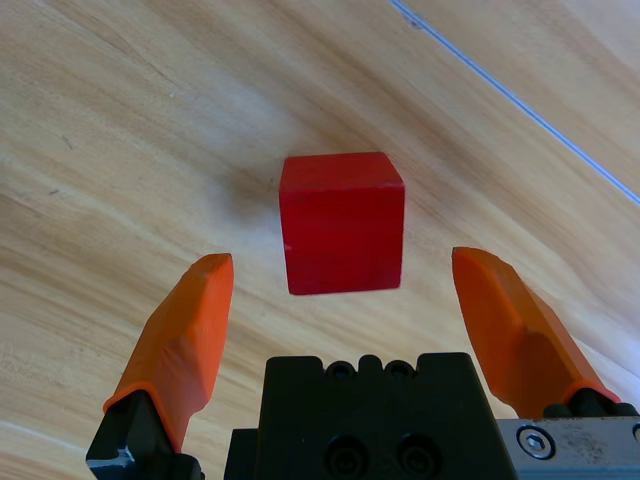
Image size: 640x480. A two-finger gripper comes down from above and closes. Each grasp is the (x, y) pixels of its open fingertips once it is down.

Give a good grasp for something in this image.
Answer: [[259, 216], [416, 202]]

